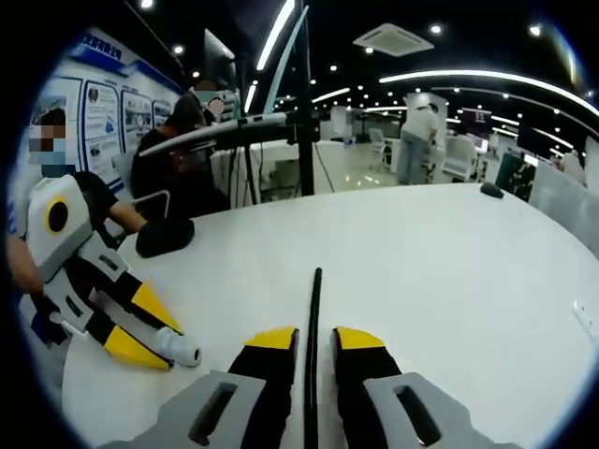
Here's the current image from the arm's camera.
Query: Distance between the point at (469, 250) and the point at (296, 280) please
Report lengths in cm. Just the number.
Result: 22.5
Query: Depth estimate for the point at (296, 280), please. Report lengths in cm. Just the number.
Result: 17.4
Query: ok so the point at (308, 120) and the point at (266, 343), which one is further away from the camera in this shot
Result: point at (308, 120)
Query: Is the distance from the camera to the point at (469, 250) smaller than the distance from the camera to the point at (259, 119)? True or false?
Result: True.
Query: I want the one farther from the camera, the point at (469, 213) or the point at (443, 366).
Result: point at (469, 213)
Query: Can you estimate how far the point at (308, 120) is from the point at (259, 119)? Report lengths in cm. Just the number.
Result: 14.7
